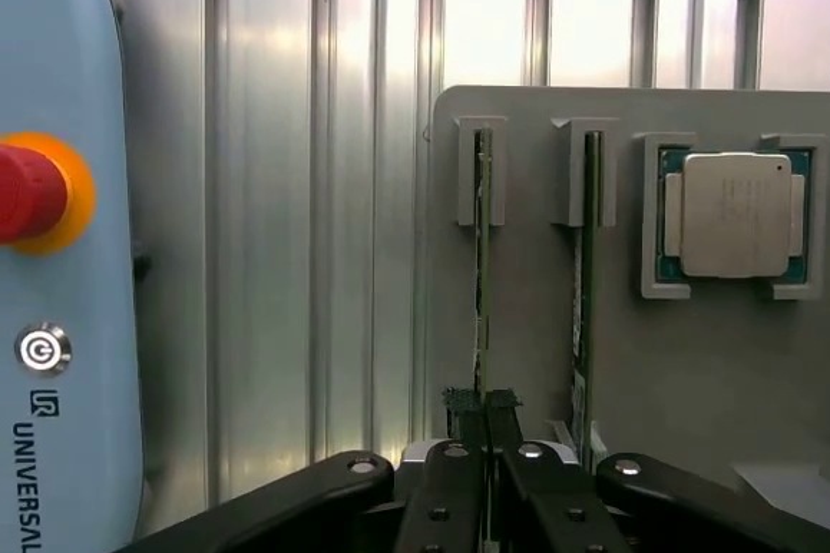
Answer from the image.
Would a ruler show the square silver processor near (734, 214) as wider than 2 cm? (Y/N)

Y

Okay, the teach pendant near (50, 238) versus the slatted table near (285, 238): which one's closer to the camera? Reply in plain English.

Between the teach pendant near (50, 238) and the slatted table near (285, 238), the lens is nearest to the teach pendant.

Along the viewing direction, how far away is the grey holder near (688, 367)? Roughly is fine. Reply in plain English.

The range from the camera to the grey holder near (688, 367) is 21 cm.

